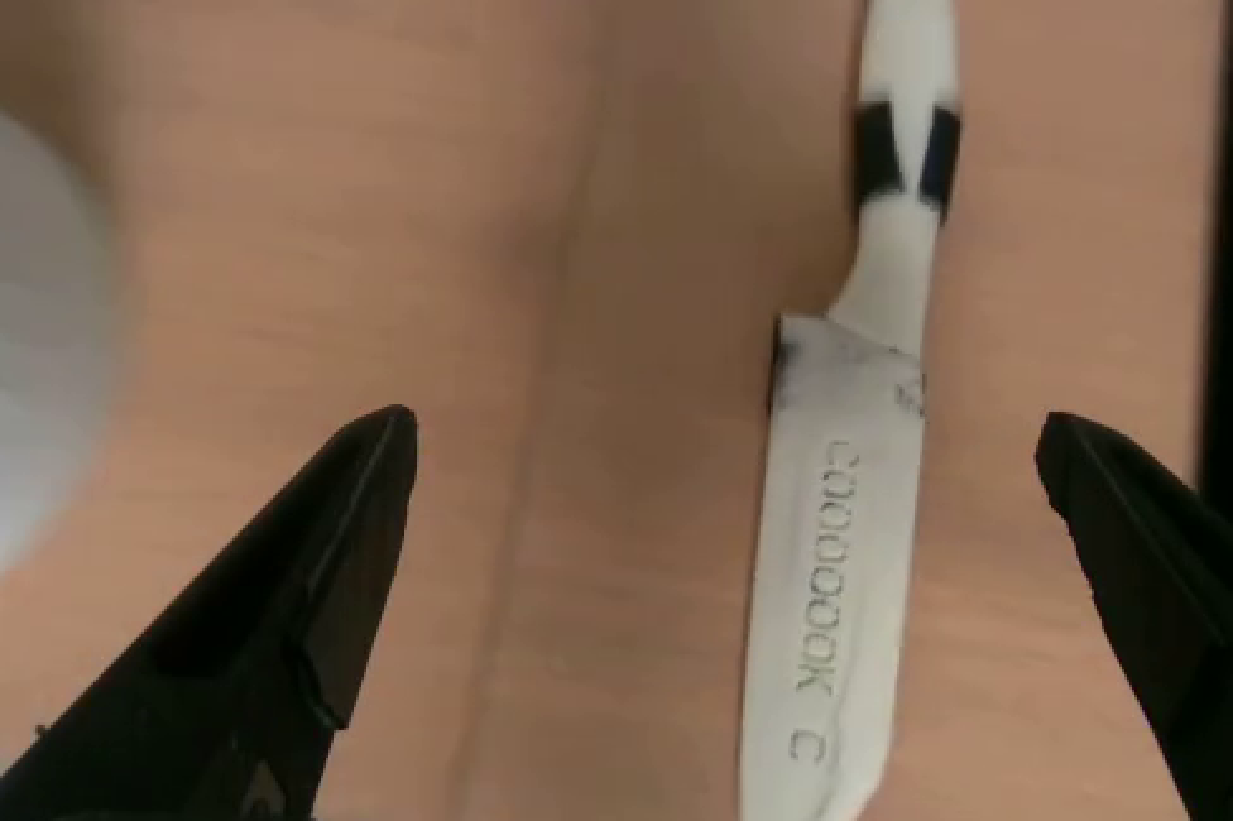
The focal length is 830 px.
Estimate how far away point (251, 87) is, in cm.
27.4
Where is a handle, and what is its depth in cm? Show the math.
Pixel: (905, 147)
Opposite edges: (855, 168), (950, 180)
Span in the image = sqrt((950 - 855)^2 + (180 - 168)^2) = 96 px
Actual span ≈ 2.9 cm
Distance = focal length * actual span / span in the image = 830 * 2.9 / 96 = 25.1 cm
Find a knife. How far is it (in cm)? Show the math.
Pixel: (847, 375)
Opposite edges: (770, 434), (921, 452)
Span in the image = sqrt((921 - 770)^2 + (452 - 434)^2) = 152 px
Actual span ≈ 4.4 cm
Distance = focal length * actual span / span in the image = 830 * 4.4 / 152 = 24.0 cm
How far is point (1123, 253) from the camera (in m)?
0.267
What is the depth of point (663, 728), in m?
0.240
